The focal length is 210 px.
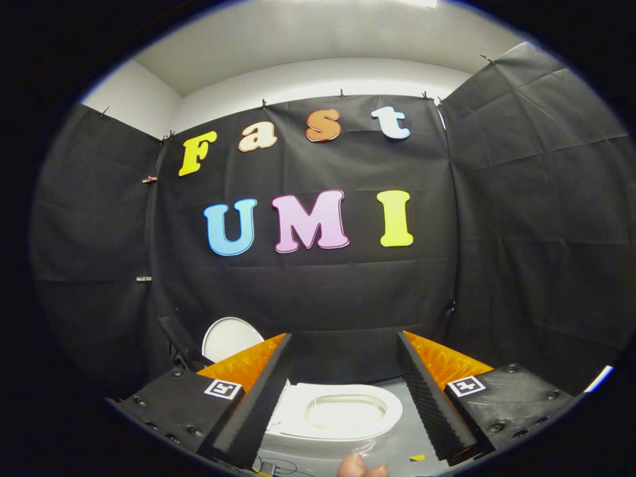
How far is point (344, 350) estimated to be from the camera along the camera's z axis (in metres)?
1.005

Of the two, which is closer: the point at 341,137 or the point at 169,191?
the point at 341,137

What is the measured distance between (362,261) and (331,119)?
929 millimetres

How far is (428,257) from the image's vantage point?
0.947 m

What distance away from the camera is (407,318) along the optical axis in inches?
37.91

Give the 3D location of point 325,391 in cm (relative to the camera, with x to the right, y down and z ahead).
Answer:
(0.0, 72.8, 65.8)

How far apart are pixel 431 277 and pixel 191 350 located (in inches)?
66.79

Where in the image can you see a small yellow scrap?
[417,457]

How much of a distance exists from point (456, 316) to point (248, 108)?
2.000 meters

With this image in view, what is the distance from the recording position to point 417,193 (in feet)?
3.165

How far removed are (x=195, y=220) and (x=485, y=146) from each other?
160.9cm

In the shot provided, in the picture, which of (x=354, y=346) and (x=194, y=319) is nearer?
(x=354, y=346)

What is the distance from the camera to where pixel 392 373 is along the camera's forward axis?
983 mm

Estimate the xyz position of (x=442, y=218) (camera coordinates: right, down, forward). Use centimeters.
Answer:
(62.1, -11.7, 93.6)

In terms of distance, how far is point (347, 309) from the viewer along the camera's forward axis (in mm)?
1002

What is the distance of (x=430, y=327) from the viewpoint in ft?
3.108

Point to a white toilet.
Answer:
(342,411)

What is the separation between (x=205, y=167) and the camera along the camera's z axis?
1.139 metres
